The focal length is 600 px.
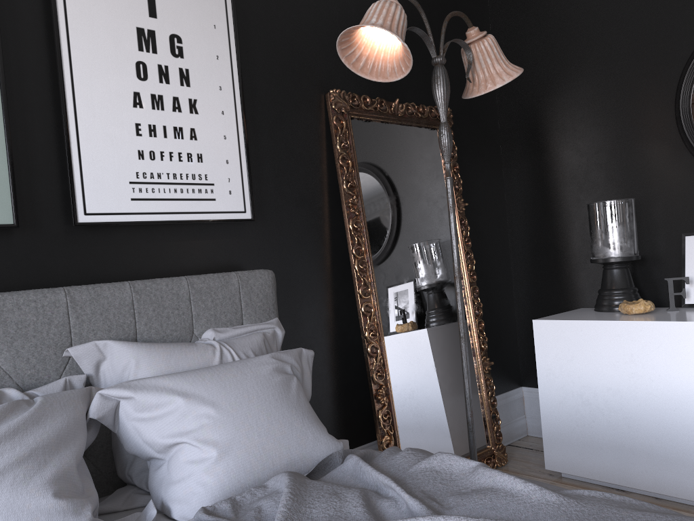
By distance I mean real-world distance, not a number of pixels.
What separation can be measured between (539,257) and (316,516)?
9.87 feet

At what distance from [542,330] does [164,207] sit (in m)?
2.09

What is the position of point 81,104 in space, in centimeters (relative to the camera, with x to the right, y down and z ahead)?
(-100, -63, 225)

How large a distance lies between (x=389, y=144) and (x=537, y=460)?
2.08m

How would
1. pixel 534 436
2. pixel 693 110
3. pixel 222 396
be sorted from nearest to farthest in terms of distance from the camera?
pixel 222 396 → pixel 693 110 → pixel 534 436

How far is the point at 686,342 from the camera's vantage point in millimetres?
2757

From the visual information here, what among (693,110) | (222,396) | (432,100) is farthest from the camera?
(432,100)

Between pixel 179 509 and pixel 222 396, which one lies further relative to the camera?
pixel 222 396

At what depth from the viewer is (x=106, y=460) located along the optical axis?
6.96ft

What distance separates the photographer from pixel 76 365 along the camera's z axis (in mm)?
2078

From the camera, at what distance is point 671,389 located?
9.26 ft

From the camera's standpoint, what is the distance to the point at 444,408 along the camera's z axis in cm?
336

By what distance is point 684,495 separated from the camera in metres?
2.82

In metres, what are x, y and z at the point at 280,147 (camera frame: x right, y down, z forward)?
(-0.32, -0.61, 2.91)

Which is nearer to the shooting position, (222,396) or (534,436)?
(222,396)

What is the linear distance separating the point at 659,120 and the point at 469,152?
43.5 inches

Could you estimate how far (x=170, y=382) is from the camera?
6.17 ft

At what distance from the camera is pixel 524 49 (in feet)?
13.0

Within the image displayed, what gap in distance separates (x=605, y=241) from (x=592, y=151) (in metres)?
0.65

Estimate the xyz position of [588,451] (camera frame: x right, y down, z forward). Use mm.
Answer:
(1269, 939, 3156)

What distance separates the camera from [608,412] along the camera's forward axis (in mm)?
3060

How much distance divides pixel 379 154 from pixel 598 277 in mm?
1593

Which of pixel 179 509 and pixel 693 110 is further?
pixel 693 110
